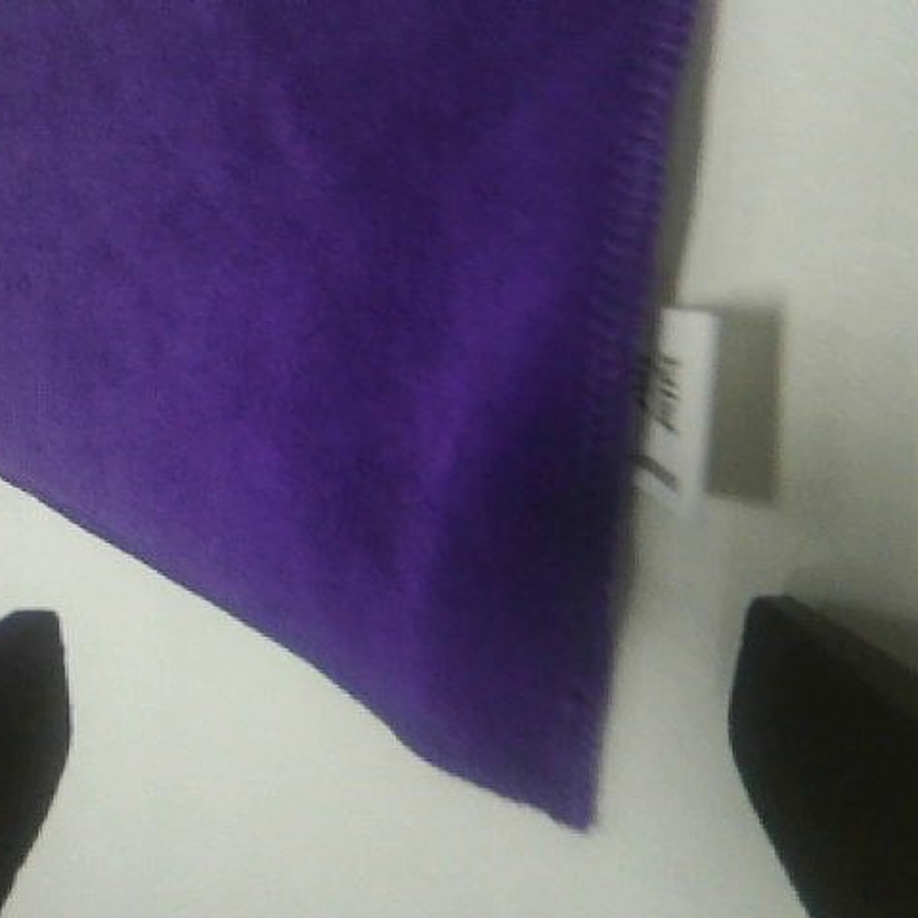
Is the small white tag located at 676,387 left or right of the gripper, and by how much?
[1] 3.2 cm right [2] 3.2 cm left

[1] 3.2 cm right

